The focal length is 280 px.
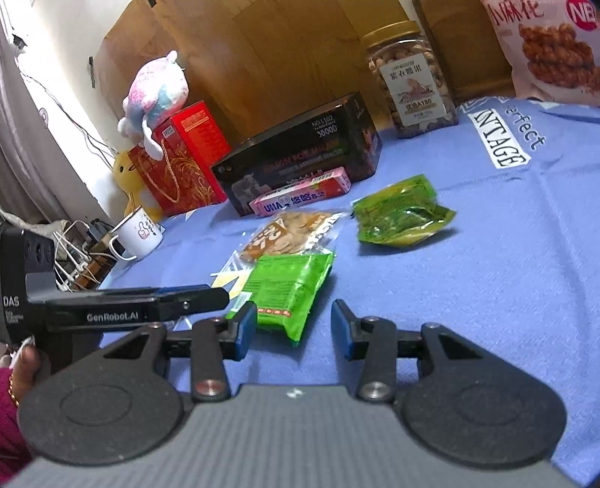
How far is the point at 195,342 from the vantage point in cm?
8.3

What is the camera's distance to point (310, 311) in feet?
0.576

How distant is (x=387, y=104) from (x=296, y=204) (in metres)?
0.189

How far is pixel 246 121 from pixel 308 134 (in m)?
0.301

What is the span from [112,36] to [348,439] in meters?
0.824

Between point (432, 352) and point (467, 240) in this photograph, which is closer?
point (432, 352)

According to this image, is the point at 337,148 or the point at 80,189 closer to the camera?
the point at 337,148

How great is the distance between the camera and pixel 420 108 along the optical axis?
303mm

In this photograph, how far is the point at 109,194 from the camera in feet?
2.399

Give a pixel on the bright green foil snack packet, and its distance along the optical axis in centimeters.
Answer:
(288, 289), 16.7 centimeters

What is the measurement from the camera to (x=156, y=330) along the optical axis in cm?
8.7

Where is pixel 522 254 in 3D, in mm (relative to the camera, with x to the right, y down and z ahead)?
(124, 6, 114)

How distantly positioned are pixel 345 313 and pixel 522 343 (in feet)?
0.277

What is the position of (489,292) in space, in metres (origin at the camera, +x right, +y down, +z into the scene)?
(0.099, 0.025, 0.115)

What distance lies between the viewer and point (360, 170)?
287 millimetres

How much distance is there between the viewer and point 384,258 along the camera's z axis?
7.05 inches

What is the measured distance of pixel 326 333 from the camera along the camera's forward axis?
0.514 ft

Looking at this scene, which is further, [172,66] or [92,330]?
[172,66]
